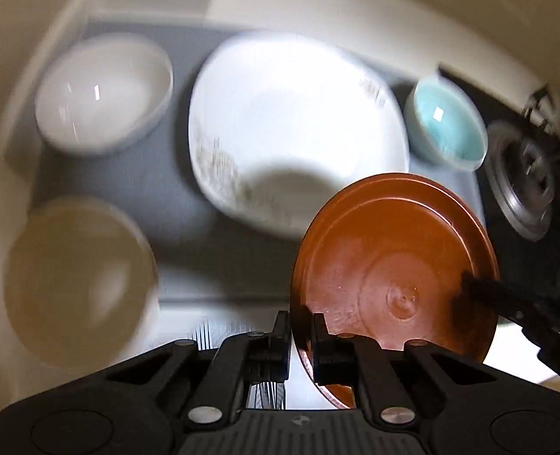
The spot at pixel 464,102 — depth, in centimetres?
About 36.0 centimetres
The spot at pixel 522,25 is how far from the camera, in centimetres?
About 38.7 centimetres
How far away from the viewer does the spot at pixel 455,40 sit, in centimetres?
About 46.2 centimetres
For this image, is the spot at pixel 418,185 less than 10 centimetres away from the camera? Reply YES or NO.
NO
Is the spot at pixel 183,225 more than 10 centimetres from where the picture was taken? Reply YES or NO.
YES
